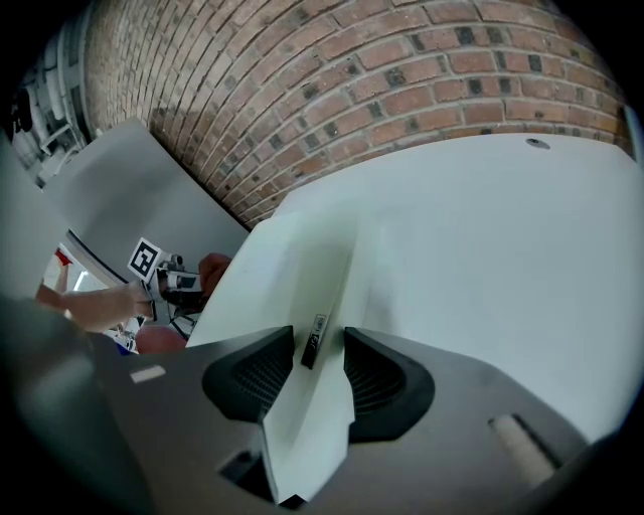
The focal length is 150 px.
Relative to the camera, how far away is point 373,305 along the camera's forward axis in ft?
0.497

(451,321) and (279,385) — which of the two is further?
(451,321)

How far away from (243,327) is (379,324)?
0.136 m

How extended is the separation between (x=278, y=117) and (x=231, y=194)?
45.7 cm

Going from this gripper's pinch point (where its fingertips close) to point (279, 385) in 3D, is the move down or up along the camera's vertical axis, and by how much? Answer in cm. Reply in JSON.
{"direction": "down", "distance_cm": 3.1}

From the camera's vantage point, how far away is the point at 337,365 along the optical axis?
0.097 meters

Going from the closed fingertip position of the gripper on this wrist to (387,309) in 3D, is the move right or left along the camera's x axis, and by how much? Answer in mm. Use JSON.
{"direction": "right", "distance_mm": 74}

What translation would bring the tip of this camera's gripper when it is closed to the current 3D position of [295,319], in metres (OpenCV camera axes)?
(-0.013, -0.002, 0.007)

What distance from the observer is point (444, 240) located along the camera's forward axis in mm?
145

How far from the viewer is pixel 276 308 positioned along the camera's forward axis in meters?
0.127

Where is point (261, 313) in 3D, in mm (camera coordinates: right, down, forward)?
(-56, 55, 131)

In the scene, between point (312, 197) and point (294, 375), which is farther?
point (312, 197)

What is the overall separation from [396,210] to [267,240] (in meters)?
0.194

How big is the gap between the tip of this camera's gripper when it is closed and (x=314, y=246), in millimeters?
70

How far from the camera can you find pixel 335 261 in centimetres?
12.4

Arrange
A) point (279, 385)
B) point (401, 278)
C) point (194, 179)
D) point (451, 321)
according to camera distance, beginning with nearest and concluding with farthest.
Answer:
point (279, 385)
point (451, 321)
point (401, 278)
point (194, 179)

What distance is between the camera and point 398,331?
0.402 ft

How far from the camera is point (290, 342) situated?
96 mm

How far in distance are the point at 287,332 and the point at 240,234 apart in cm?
74.1

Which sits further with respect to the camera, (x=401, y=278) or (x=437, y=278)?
(x=401, y=278)

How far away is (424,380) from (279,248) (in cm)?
16.2

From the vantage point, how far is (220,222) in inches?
24.62

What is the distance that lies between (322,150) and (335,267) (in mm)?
411

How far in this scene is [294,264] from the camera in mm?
142

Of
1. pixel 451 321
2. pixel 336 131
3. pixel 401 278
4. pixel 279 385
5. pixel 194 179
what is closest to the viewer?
pixel 279 385

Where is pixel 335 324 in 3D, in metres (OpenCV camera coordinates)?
(0.010, 0.049, 0.101)

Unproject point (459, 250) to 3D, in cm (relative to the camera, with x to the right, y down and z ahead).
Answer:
(14.7, -0.4, 12.9)
